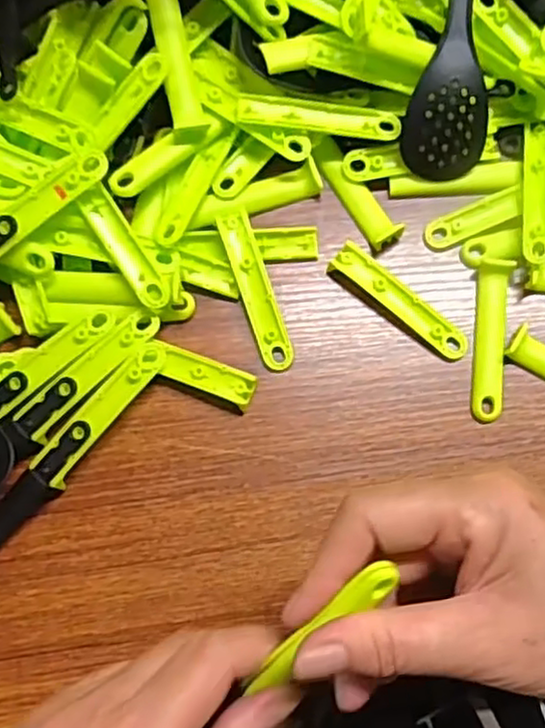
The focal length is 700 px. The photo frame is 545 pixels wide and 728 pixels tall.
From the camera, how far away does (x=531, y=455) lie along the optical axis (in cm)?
31.7

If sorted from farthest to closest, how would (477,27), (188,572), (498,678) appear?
(477,27) > (188,572) > (498,678)

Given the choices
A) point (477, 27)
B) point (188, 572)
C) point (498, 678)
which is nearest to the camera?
point (498, 678)

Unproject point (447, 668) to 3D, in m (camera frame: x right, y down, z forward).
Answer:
(0.058, 0.101, 0.219)

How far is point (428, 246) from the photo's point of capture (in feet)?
1.13

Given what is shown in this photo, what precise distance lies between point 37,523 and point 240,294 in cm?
13.7

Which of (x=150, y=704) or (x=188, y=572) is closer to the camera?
(x=150, y=704)

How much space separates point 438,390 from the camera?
0.33 metres

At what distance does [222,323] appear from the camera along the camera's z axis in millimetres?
337

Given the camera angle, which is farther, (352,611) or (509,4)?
(509,4)

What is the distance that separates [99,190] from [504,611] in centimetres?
24.4

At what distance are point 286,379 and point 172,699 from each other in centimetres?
15.3

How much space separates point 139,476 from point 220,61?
0.650ft

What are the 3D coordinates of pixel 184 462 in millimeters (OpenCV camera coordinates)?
(-39, 46, 323)

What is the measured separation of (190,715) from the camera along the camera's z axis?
0.22m

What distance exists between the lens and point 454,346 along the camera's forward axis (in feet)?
1.08

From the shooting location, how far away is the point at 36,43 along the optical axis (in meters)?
0.35

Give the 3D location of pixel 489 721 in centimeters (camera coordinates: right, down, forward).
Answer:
(13.1, 21.7, 39.5)

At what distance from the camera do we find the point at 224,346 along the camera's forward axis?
33.4 cm

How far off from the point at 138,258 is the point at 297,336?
79mm

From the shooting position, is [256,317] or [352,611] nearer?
[352,611]

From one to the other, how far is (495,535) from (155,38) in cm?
26.9

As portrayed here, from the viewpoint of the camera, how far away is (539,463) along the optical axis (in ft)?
1.04
